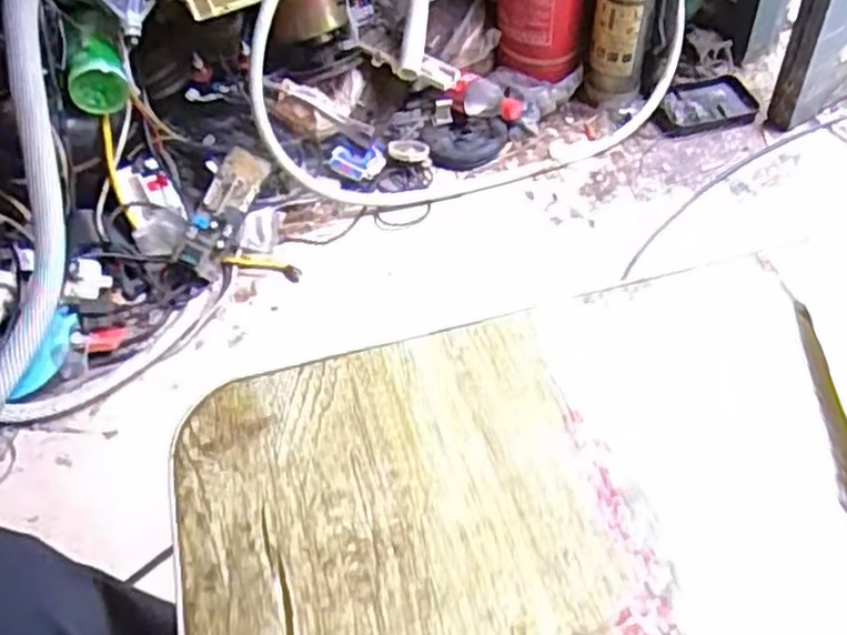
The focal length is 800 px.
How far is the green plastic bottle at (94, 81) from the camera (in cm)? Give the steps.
Opposite edges: (98, 36), (98, 117)
Real size ≈ 10.0 cm
Size in pixels = 117 − 36 = 81 px
Depth = focal length × real size ÷ size in pixels = 800 × 10.0 ÷ 81 = 98.8 cm
